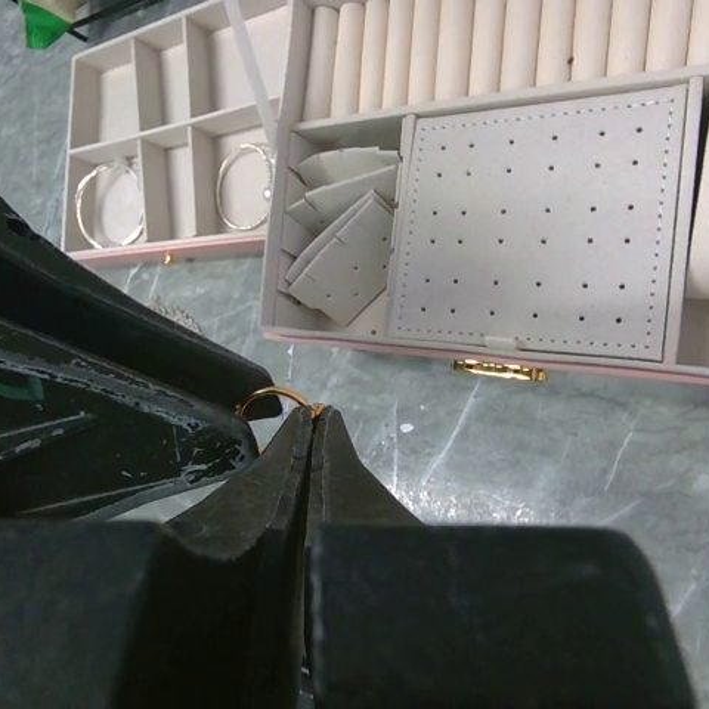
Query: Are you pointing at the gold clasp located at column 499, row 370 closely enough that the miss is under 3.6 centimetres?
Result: No.
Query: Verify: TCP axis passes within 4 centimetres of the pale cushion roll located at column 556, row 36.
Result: No.
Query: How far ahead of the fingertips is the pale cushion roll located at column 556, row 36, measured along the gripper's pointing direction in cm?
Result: Approximately 15.9 centimetres.
